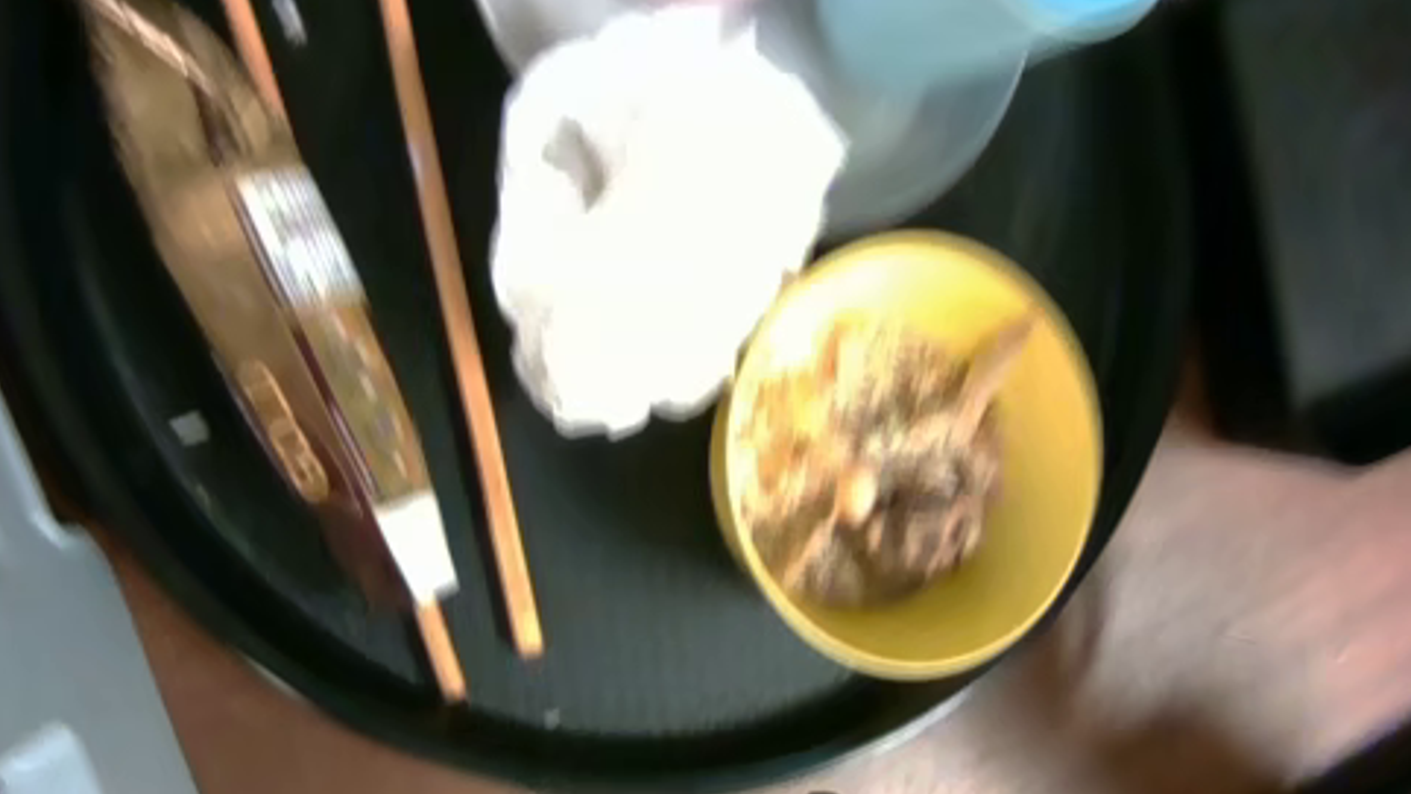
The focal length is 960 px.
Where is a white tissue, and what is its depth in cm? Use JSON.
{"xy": [671, 156], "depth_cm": 23.3}
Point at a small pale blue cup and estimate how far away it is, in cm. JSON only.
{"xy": [917, 33], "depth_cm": 26.0}
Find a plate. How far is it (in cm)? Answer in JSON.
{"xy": [917, 136], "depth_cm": 30.7}
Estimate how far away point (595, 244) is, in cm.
23.4
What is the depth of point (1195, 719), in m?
0.369
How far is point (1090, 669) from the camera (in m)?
0.351
